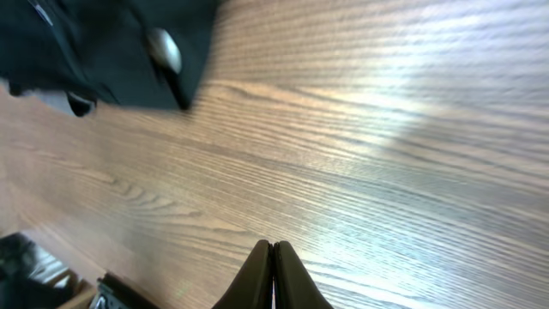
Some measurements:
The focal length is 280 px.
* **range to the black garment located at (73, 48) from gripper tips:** 400 mm.
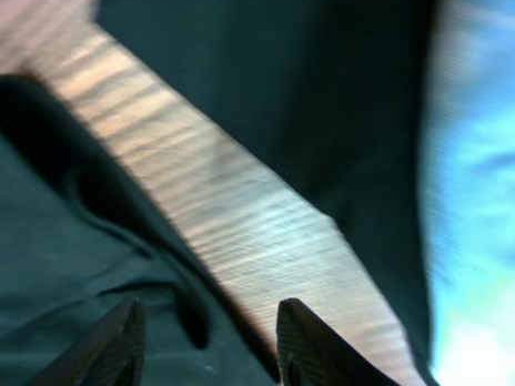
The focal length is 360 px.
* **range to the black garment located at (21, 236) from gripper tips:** 128 mm.
